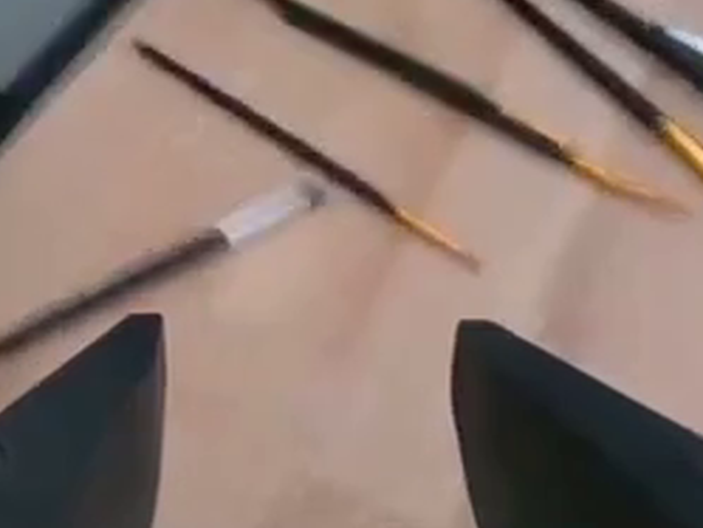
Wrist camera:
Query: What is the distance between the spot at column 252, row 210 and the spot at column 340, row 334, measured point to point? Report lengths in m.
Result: Approx. 0.054 m.
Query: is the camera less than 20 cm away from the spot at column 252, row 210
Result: No.
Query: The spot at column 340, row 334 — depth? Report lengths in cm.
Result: Approx. 27.5 cm.
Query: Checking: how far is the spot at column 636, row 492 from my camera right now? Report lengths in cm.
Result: Approx. 7.2 cm.
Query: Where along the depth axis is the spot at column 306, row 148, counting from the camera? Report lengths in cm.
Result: Approx. 31.6 cm.
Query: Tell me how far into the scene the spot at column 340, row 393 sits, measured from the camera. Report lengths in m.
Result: Approx. 0.263 m.
